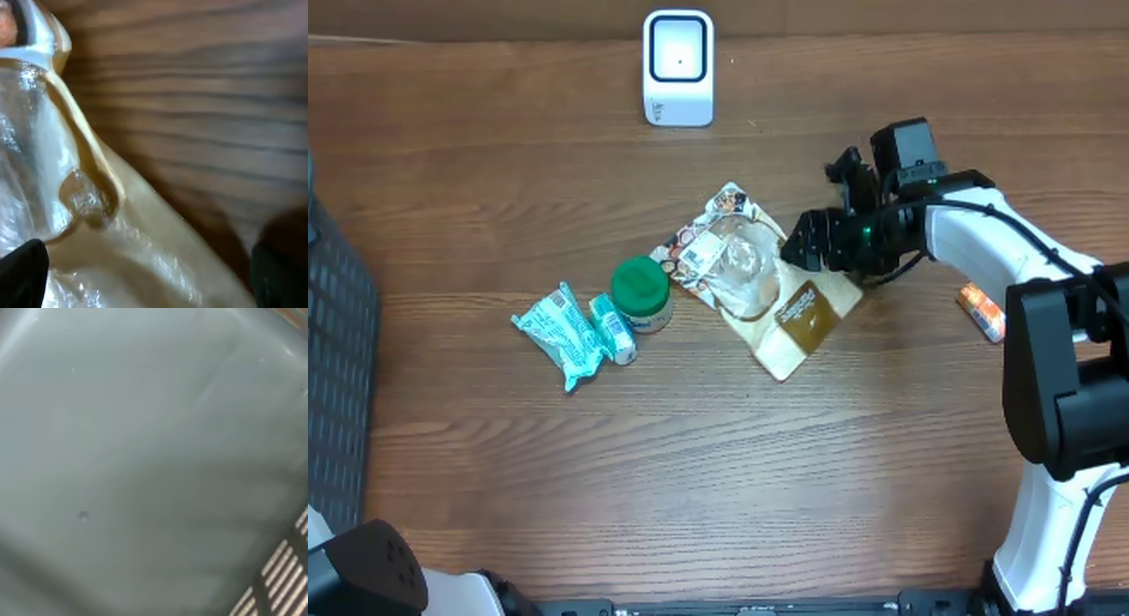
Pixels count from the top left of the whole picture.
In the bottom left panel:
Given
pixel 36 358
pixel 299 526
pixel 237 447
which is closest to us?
pixel 299 526

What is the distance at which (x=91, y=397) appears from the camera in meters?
0.37

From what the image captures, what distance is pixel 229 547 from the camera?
1.123ft

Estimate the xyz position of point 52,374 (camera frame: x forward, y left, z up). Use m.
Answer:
(0.373, 0.063, 0.056)

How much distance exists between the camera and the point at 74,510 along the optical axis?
0.37m

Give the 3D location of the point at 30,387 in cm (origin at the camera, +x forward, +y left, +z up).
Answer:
(37.6, 7.7, 4.8)

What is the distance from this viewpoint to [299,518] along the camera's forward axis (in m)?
0.33

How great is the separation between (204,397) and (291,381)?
5.8cm

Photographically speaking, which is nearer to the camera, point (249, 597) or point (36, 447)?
point (249, 597)

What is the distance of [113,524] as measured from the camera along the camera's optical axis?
1.185 feet

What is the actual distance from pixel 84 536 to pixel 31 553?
37mm

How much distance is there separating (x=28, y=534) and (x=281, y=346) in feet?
0.68

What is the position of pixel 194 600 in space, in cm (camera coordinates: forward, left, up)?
(34.7, -2.7, -9.2)

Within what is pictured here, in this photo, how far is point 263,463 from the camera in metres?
0.34

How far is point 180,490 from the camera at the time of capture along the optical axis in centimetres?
35.2

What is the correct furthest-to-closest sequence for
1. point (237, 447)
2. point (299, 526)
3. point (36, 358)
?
point (36, 358) → point (237, 447) → point (299, 526)

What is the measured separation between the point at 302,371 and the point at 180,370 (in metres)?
0.08

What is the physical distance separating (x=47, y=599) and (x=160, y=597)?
0.07 meters

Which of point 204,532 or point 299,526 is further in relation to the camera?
point 204,532

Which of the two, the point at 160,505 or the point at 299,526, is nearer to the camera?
the point at 299,526

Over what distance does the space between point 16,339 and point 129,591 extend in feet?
0.59

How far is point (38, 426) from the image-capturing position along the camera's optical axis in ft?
1.23

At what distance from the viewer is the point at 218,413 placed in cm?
34.8
